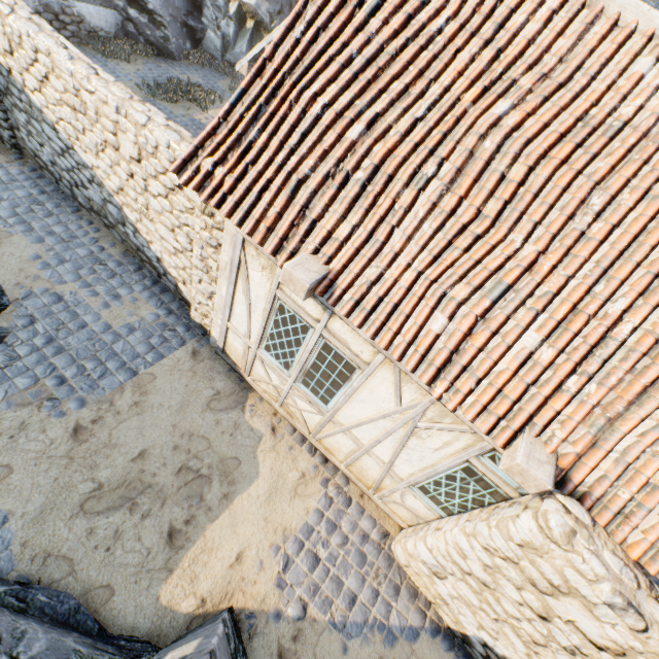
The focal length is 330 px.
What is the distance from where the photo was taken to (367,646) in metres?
4.38

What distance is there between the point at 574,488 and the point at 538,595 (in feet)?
4.00

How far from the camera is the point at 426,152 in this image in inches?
141

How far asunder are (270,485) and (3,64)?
8.68 m

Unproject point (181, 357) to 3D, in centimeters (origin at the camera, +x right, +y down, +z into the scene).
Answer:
(-263, 50, 587)

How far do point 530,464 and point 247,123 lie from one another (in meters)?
4.77

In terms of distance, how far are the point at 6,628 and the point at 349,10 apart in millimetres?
7171

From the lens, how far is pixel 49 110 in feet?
19.0

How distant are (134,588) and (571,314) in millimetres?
5806

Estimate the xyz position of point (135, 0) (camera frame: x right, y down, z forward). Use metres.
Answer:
(-6.86, -11.63, 11.65)

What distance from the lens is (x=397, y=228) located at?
3625 millimetres

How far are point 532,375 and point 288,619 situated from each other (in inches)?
169

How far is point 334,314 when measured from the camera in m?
3.85

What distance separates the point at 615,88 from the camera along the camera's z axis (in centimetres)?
337

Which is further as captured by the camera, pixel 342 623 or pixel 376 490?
pixel 376 490

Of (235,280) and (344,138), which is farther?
(235,280)

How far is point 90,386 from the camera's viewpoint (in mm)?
5082

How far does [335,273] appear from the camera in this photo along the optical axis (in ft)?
12.0

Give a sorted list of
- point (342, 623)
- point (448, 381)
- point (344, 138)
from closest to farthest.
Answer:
1. point (448, 381)
2. point (344, 138)
3. point (342, 623)

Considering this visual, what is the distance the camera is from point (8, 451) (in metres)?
4.30

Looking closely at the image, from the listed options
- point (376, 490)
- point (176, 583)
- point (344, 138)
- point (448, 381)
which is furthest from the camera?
point (376, 490)

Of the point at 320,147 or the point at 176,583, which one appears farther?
the point at 176,583

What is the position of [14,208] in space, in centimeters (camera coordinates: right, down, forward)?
(-622, -239, 651)
